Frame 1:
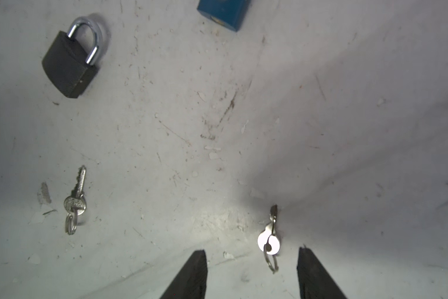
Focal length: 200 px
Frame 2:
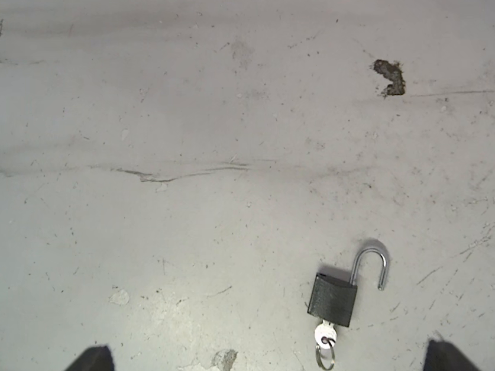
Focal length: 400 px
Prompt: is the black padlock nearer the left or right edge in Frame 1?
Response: left

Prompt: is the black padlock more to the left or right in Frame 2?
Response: right

